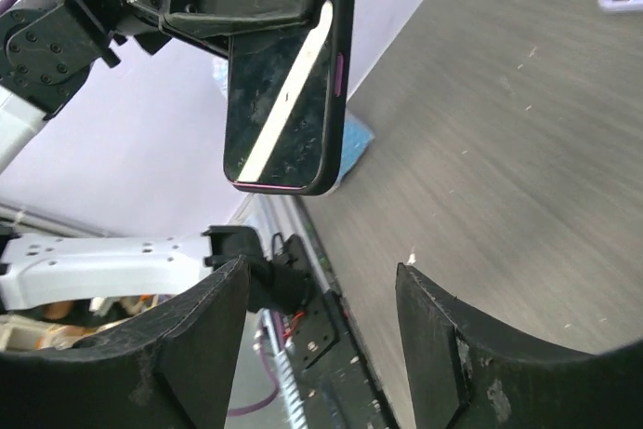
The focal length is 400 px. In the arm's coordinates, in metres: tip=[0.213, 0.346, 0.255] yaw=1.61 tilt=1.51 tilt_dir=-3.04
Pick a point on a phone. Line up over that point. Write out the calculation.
Phone: at (291, 102)
Spot straight below the gripper: (571, 378)
Gap right in the image ≈ -0.001 m
Gap up in the image ≈ 0.080 m
Image right, in the arm's axes = (cos(yaw), sin(yaw)) = (cos(1.61), sin(1.61)) = (-0.039, 0.999)
Image up, in the arm's axes = (-sin(yaw), cos(yaw)) = (-0.999, -0.039)
Move = gap right * image right + gap up * image up = -0.001 * (-0.039, 0.999) + 0.080 * (-0.999, -0.039) = (-0.080, -0.004) m
Goal = tip + move = (0.213, 0.346) + (-0.080, -0.004) = (0.133, 0.342) m
Length of the move = sqrt((-0.080)^2 + (-0.004)^2) = 0.080 m
Lined up before moving (within 0.02 m)? 0.080 >= 0.02, so no
